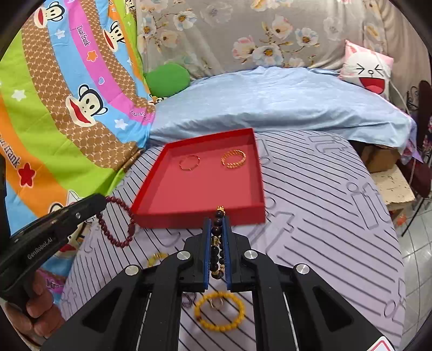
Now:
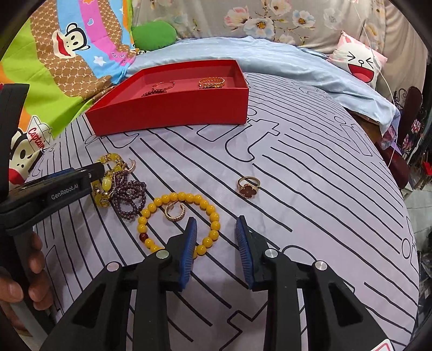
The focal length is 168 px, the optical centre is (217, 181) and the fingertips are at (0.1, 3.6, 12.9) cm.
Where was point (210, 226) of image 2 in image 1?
[239, 312]
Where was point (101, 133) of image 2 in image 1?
[145, 225]
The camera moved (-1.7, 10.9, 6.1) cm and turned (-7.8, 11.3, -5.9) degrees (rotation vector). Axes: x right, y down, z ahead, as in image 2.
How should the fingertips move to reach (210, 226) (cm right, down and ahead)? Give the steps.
Match in image 1: (239, 312)
Lens distortion: too large to triangulate
Estimated depth ≈ 12.7 cm
Right of the camera = (x - centre x) * depth / focal length = (210 - 217) * 12.7 / 168 = -0.5 cm
Down from the camera = (y - centre y) * depth / focal length = (226 - 181) * 12.7 / 168 = 3.4 cm
From the fingertips = (right, down, depth) - fingertips = (-0.5, 3.4, 12.7) - (0.1, 3.6, 12.9) = (-0.6, -0.2, -0.2) cm
Between the fingers? yes
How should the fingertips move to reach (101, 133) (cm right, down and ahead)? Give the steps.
Match in image 1: (145, 225)
Lens distortion: too large to triangulate
Estimated depth ≈ 21.2 cm
Right of the camera ≈ -18.4 cm
Down from the camera ≈ -7.7 cm
From the fingertips = (right, down, depth) - fingertips = (-18.4, -7.7, 21.2) - (0.1, 3.6, 12.9) = (-18.5, -11.3, 8.3) cm
Between the fingers? no
